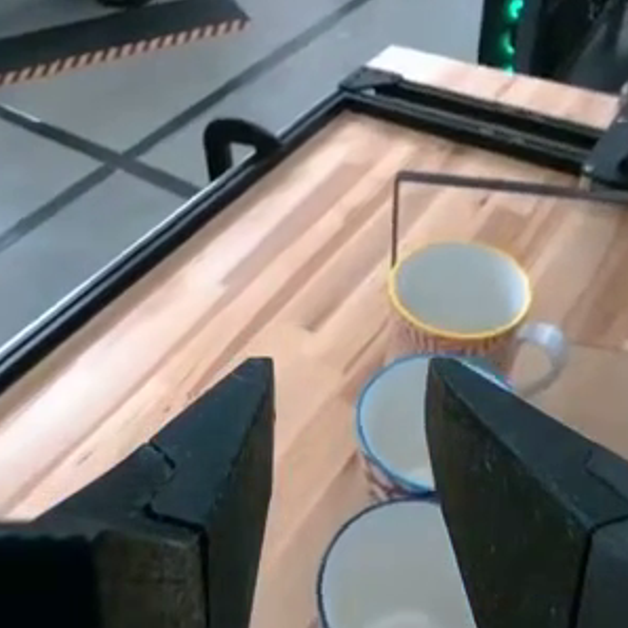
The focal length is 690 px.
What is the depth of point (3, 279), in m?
2.036
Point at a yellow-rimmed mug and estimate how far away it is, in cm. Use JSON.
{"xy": [458, 285], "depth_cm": 41.7}
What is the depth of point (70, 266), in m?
2.058
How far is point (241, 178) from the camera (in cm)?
75.6
